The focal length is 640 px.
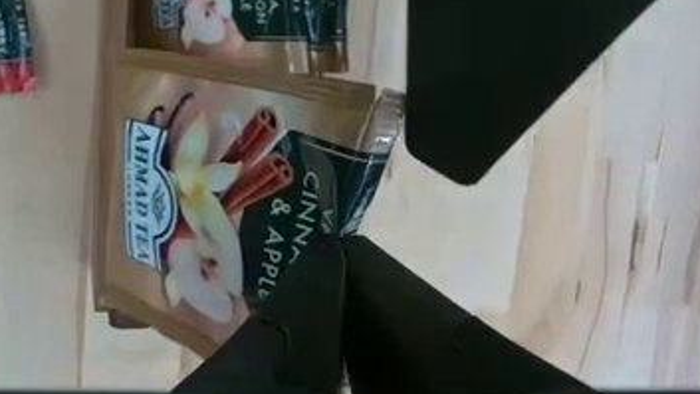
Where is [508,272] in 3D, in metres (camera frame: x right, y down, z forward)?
(0.082, 0.039, 0.356)

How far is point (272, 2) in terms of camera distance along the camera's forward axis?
21.7 centimetres

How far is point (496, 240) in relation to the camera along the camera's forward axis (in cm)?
34.9

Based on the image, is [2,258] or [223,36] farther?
[2,258]

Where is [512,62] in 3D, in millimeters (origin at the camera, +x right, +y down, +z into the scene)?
(19, -16, 78)

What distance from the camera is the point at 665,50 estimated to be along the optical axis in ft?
1.202

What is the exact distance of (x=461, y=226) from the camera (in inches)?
13.32

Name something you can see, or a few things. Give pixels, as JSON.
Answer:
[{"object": "pale beige tea sachet", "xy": [234, 191]}]

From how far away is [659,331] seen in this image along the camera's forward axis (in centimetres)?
41.0

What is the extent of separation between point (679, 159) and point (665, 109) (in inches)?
1.25

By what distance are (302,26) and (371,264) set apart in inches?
5.61

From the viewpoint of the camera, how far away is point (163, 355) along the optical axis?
11.36 inches

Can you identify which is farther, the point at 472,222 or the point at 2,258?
the point at 472,222

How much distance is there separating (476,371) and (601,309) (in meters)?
0.351

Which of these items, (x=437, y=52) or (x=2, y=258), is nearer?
(x=437, y=52)

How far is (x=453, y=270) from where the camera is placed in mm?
342

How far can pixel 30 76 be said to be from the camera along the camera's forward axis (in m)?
0.239

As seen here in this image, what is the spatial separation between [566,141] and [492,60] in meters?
0.291
